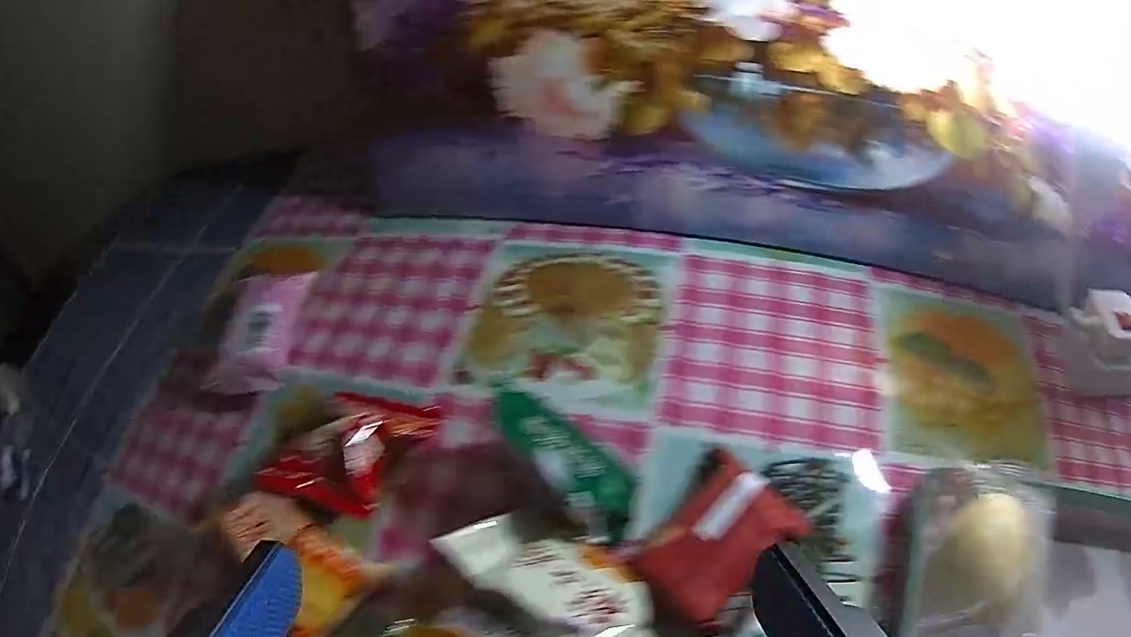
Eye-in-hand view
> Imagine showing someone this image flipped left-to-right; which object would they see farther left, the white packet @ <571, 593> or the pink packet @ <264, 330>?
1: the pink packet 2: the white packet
2
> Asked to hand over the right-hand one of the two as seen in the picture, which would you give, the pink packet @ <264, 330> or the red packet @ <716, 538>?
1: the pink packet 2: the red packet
2
